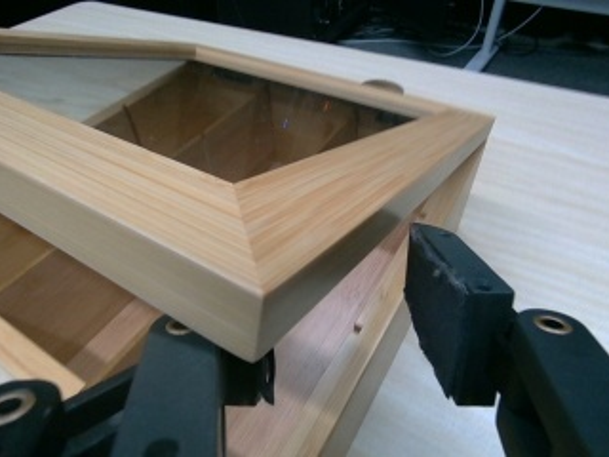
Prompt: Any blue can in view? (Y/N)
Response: N.

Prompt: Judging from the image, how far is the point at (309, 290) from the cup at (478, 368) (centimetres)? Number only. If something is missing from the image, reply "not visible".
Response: not visible

Prompt: Find the box and give the pixel. If something is missing from the image, reply "not visible".
Response: (27, 277)

Prompt: What depth does the camera see the point at (375, 99) at (centimetres)? Number only.
Response: 25.7

